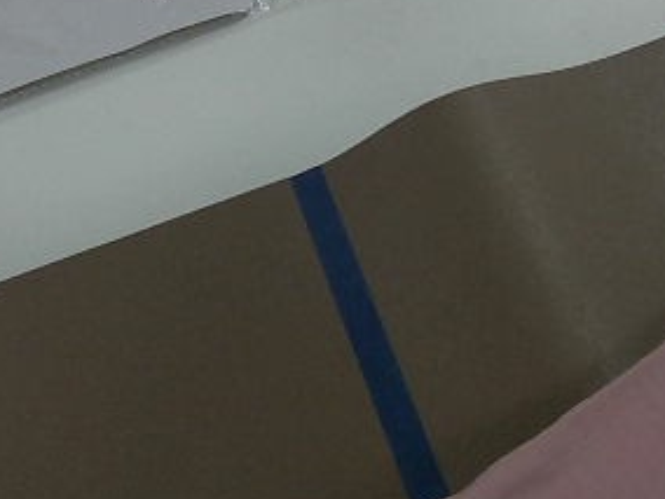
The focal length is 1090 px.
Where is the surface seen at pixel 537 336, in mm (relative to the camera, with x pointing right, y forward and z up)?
(55, 291, -23)

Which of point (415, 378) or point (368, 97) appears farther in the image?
point (368, 97)

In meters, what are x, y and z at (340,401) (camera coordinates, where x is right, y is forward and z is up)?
(0.002, 0.293, -0.041)

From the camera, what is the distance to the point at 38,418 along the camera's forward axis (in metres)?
0.306

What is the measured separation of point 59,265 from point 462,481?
136 millimetres

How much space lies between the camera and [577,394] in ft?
0.928

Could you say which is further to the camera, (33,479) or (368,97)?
(368,97)

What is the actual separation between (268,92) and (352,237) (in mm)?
178

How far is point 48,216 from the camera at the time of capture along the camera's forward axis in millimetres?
464

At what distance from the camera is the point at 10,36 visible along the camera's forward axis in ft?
1.686

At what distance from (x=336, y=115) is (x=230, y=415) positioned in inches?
7.85

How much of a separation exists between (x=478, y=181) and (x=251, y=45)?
207 mm

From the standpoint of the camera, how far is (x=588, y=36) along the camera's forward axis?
46.4cm

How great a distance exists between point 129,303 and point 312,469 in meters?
0.075

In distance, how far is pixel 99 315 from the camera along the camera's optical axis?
318mm

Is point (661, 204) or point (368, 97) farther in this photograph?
point (368, 97)

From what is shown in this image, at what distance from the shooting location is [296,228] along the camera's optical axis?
0.320 meters

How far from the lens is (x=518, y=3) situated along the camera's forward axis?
1.571 feet

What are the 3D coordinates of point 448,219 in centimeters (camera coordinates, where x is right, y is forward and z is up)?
(3.3, 31.2, 0.9)

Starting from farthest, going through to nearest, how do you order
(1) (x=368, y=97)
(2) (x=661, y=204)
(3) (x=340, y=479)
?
(1) (x=368, y=97) → (2) (x=661, y=204) → (3) (x=340, y=479)

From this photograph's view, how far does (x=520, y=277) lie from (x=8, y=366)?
0.148m

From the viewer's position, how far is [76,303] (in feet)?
1.053

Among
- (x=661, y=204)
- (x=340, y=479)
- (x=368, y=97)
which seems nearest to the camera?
(x=340, y=479)
